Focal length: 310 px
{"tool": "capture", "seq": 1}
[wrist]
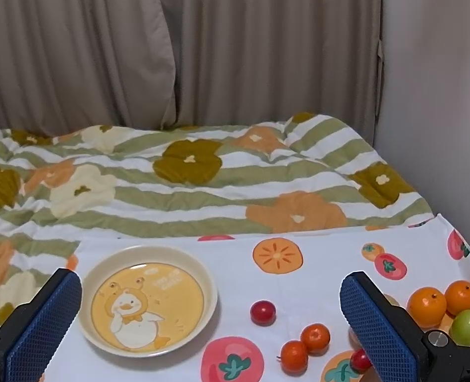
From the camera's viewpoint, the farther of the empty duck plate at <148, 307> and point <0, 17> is point <0, 17>.
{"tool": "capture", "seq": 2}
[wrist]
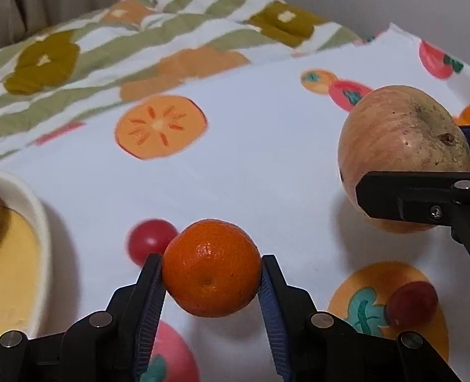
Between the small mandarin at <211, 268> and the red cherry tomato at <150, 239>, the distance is 8.2 cm.
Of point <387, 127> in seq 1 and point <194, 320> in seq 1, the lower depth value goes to point <194, 320> in seq 1.
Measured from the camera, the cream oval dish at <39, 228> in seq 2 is 16.1 cm away.
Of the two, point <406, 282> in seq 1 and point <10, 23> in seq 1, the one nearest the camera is point <406, 282> in seq 1.
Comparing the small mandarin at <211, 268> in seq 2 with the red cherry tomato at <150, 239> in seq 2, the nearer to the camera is the small mandarin.
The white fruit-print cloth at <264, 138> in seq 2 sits 25.0 cm from the camera.
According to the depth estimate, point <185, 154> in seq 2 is 24.2 cm from the camera.
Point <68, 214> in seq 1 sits 87.9 cm from the camera.
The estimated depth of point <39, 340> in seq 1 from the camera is 6.9 cm.
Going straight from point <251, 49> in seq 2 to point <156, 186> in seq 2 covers 54.5 cm.
